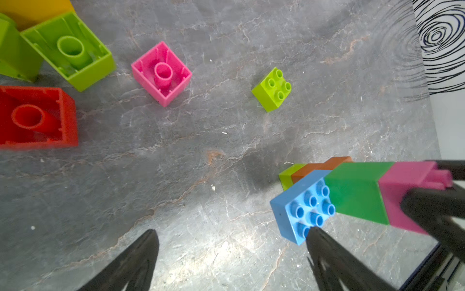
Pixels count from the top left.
1. Interpolating halfway from the pink brick at column 160, row 72 toward the green square lego brick at column 351, row 181, is the new point to the left or right of where you started?
Right
2. If the green square lego brick at column 351, row 181 and the pink brick at column 160, row 72 traded places, would the green square lego brick at column 351, row 181 end up to the right or left of the pink brick at column 160, row 72?
Left
3. If the arm must grab whichever item is horizontally nearer the left edge of the image, which does it take, the blue brick at column 302, row 207 or the square red lego brick at column 37, row 110?
The square red lego brick
4. Which way in the image would the blue brick at column 302, row 207 need to slide to cover the square red lego brick at column 37, row 110, left or right?
Left
5. When a scanner sweeps this picture from top to bottom, does it reach the square red lego brick at column 37, row 110 later than the green square lego brick at column 351, row 181?
No
